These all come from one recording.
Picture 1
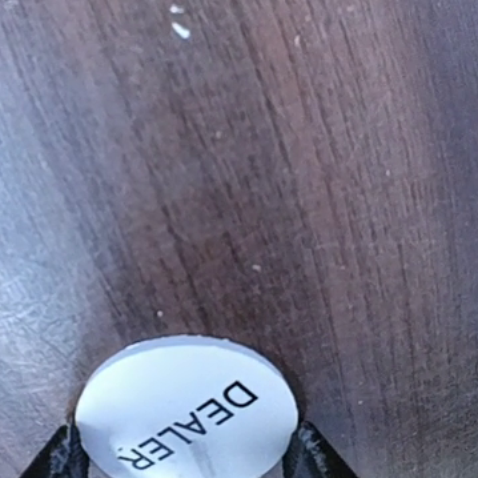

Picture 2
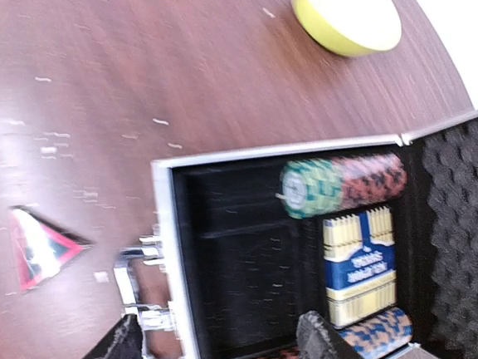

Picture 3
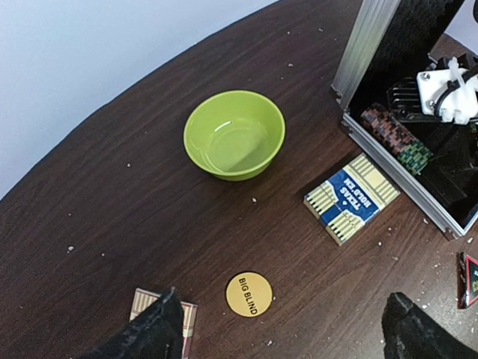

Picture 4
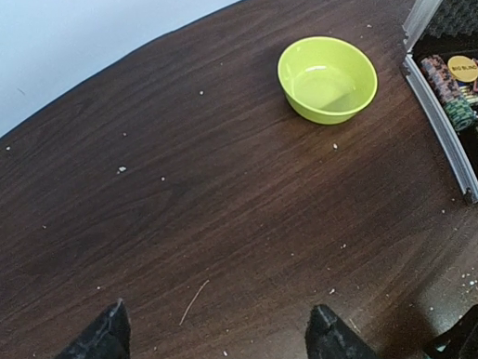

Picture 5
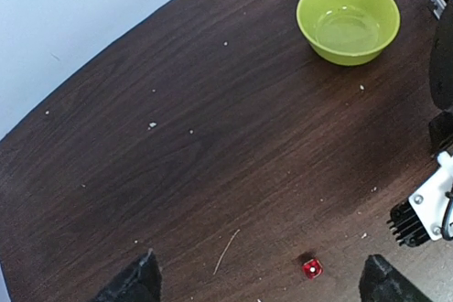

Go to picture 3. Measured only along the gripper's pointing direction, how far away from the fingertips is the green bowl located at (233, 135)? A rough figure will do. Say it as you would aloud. Twenty-eight centimetres
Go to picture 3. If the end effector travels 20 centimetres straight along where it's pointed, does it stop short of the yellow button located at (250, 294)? No
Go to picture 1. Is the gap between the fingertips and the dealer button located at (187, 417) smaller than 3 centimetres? Yes
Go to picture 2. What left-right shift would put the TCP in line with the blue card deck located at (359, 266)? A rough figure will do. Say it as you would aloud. Right by eleven centimetres
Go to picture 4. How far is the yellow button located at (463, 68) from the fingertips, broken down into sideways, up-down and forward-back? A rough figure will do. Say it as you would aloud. Right by thirty-three centimetres, then up by seven centimetres, then forward by twenty-eight centimetres
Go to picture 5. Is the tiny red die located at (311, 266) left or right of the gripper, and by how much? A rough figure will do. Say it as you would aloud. Right by five centimetres
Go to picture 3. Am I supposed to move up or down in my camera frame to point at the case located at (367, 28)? Up
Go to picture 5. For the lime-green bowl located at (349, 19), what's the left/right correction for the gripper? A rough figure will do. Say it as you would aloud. Right by eleven centimetres
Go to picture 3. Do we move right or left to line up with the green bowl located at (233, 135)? Left
